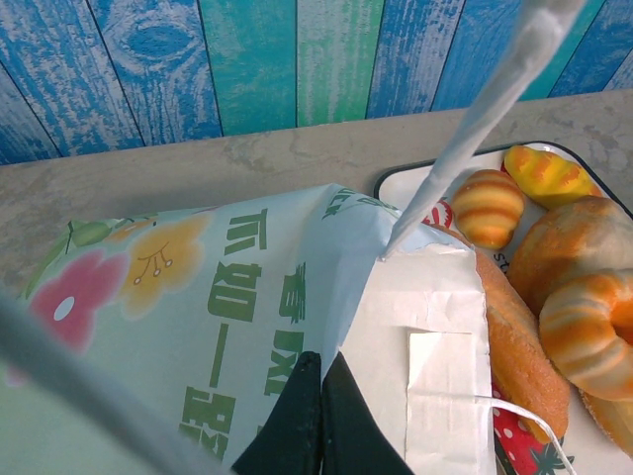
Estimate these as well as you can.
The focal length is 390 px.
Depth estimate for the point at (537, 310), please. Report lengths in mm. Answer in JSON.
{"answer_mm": 322}
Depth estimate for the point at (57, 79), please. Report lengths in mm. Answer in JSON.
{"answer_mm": 388}
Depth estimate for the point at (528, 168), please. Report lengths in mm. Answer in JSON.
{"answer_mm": 419}
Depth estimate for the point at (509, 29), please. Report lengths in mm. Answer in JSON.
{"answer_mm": 463}
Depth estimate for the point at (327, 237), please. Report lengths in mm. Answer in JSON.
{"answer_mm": 149}
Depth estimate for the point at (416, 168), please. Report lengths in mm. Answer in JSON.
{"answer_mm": 447}
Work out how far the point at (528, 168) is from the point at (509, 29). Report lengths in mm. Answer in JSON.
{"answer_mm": 183}
